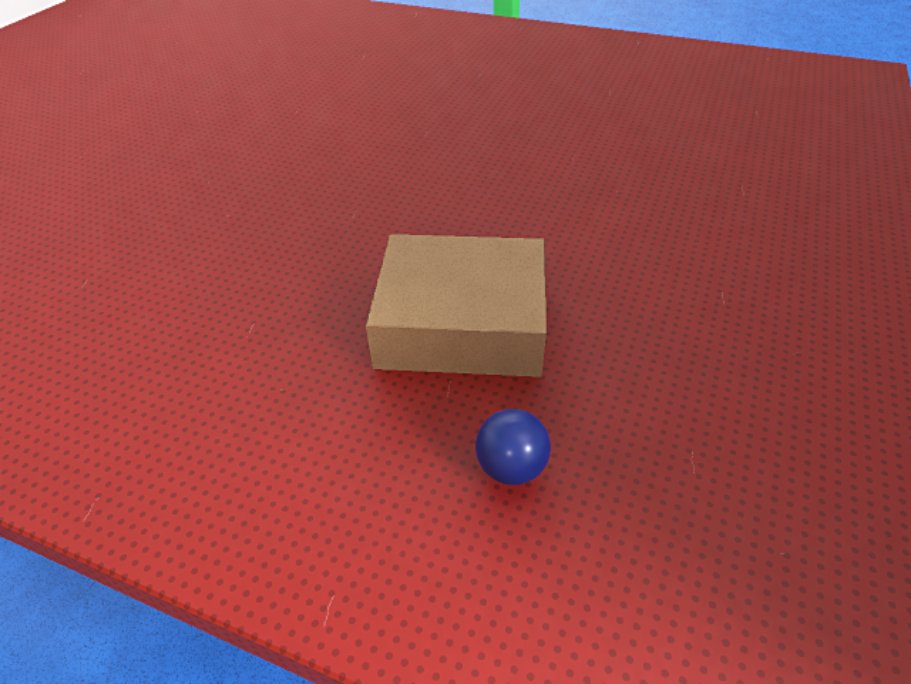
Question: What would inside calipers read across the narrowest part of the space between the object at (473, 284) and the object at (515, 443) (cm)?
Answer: 5.1 centimetres.

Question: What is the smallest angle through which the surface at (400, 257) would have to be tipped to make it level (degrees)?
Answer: 0°.

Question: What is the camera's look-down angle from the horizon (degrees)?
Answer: 45°.

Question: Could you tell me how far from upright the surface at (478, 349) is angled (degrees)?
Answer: 0°.

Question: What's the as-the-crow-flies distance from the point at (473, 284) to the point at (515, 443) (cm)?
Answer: 13.1 centimetres.

